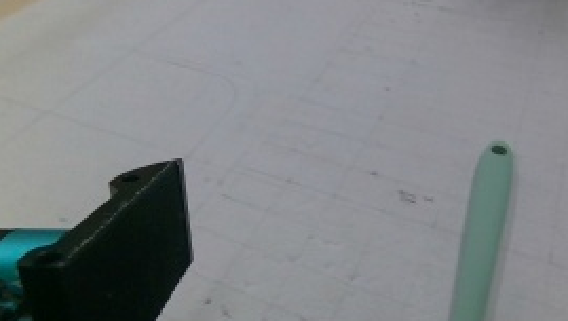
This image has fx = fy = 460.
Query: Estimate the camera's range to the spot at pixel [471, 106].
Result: 0.25m
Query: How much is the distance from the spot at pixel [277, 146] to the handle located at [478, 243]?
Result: 0.11m
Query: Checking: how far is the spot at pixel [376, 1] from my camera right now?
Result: 0.35m
